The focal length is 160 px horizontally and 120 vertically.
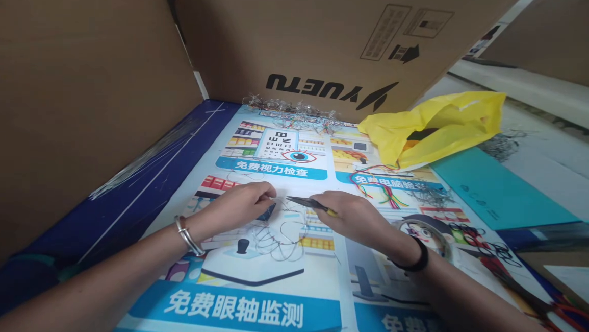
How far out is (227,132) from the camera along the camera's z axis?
16.85 inches

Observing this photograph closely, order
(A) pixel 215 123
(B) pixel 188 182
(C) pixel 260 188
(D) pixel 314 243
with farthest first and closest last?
(A) pixel 215 123 > (B) pixel 188 182 > (D) pixel 314 243 > (C) pixel 260 188

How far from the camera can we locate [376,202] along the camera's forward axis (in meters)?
0.34

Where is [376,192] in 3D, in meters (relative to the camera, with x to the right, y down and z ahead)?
(0.170, 0.072, 0.360)

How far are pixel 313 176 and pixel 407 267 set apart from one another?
21.9cm

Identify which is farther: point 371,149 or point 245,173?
point 371,149

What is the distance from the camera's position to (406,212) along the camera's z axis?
1.119ft

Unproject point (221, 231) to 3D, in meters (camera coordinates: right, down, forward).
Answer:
(-0.087, 0.102, 0.191)

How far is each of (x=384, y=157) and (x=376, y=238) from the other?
0.932ft

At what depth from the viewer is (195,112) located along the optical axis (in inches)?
18.59

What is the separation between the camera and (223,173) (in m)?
0.33

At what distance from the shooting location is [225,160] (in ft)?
1.16

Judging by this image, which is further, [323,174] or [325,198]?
[323,174]

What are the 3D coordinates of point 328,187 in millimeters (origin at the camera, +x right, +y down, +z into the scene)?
(70, 58, 350)

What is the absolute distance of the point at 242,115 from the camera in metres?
0.49

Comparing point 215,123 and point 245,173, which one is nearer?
point 245,173

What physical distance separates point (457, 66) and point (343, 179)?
2.544 ft

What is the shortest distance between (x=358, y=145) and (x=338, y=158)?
4.10 inches

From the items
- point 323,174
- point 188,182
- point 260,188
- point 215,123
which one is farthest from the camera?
point 215,123

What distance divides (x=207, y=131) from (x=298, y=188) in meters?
0.32

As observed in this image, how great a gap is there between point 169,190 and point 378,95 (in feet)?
1.97

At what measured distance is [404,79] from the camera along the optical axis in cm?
41.6

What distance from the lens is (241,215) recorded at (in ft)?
0.67
